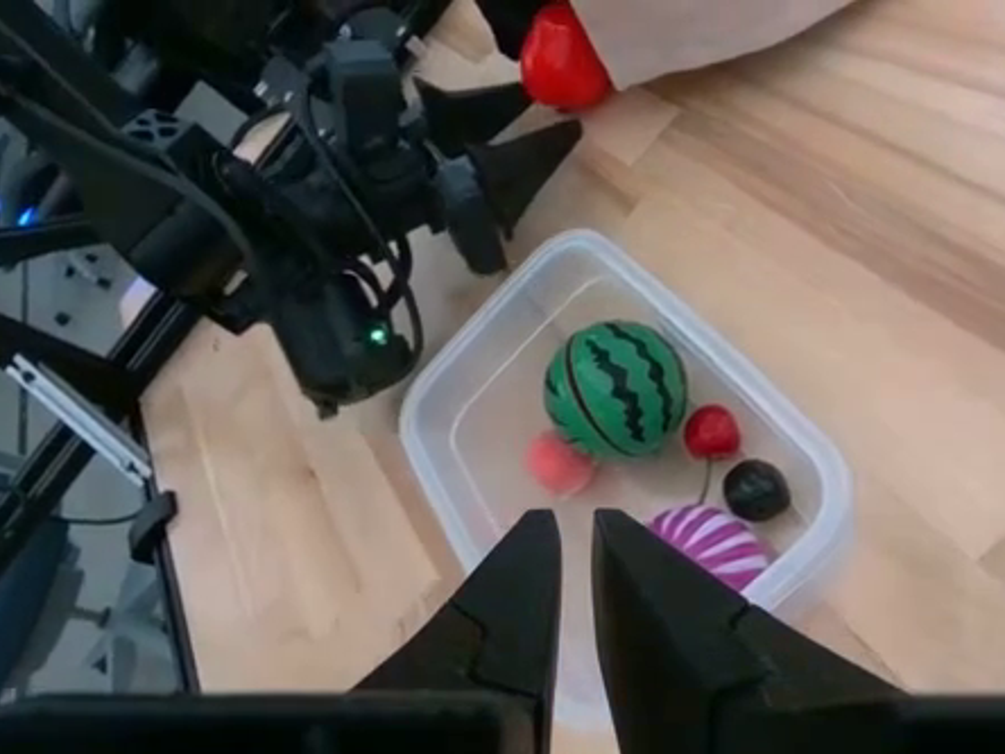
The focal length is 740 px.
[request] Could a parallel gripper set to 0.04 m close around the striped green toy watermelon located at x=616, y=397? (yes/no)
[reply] No
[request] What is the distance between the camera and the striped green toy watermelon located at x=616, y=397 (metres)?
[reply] Around 0.294 m
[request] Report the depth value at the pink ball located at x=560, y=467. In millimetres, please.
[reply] Around 343 mm
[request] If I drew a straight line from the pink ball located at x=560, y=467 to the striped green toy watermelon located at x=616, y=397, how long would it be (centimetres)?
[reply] Around 6.1 cm
